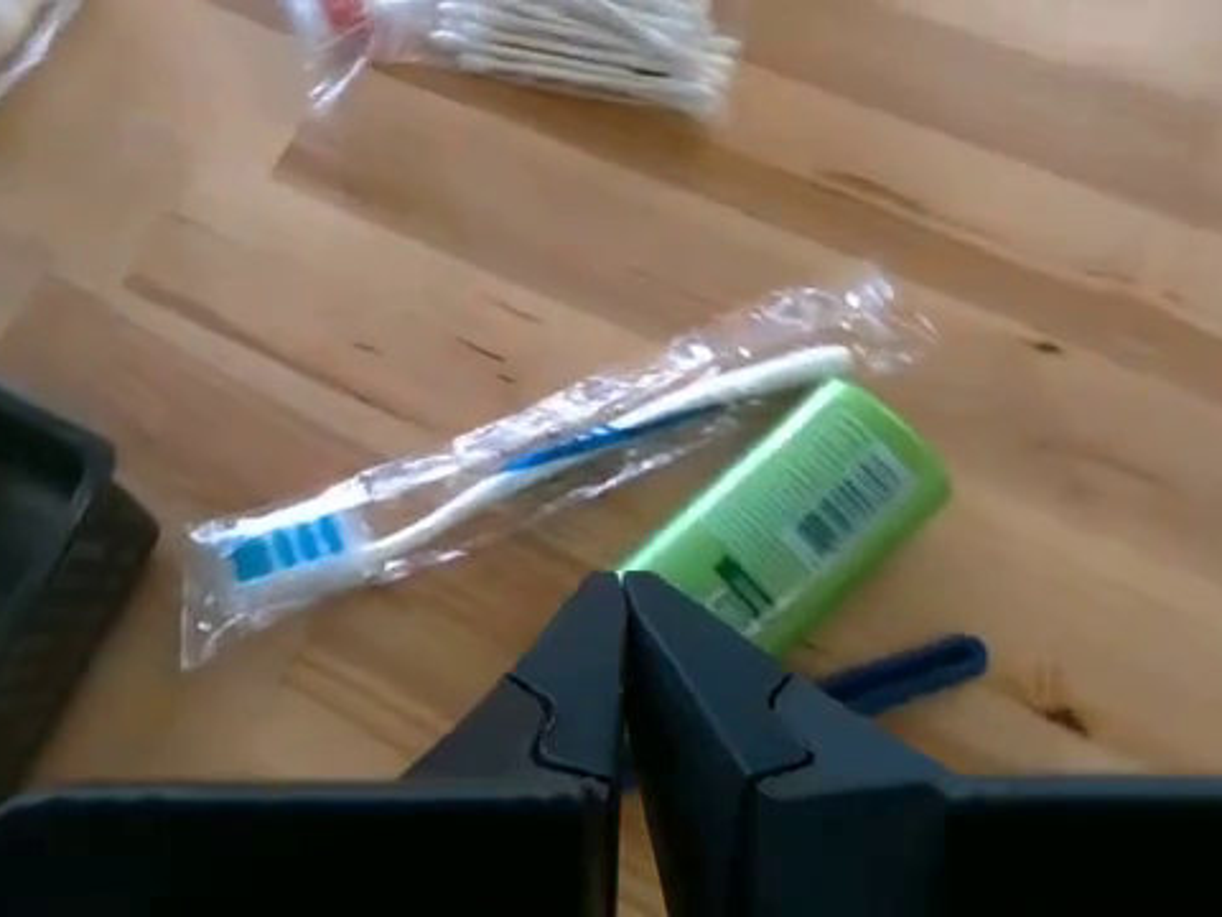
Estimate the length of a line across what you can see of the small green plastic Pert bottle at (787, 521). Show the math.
Real span ≈ 3.7 cm
Opposite edges: (733, 463), (850, 588)
Span in the image = √((850 - 733)² + (588 - 463)²) = 171 px
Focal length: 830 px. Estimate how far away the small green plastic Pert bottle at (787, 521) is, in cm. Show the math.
Depth = focal length · real span / span in the image = 830 · 3.7 / 171 = 18.0 cm
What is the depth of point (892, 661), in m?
0.189
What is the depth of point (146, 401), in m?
0.218
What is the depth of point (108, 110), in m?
0.241
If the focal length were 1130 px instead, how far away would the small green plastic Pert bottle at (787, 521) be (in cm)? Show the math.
Depth = focal length · real span / span in the image = 1130 · 3.7 / 171 = 24.5 cm
